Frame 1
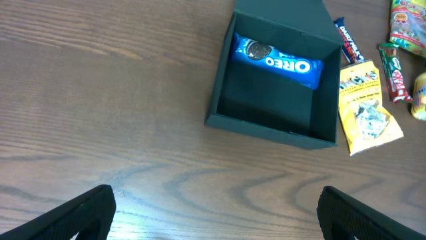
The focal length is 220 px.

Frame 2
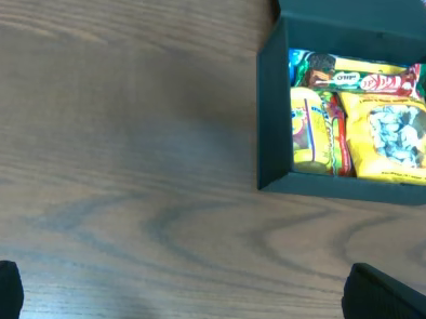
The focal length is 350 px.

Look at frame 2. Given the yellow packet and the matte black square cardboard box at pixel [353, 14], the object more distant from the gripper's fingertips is the matte black square cardboard box.
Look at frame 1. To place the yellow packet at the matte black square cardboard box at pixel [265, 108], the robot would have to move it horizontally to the left in the image.
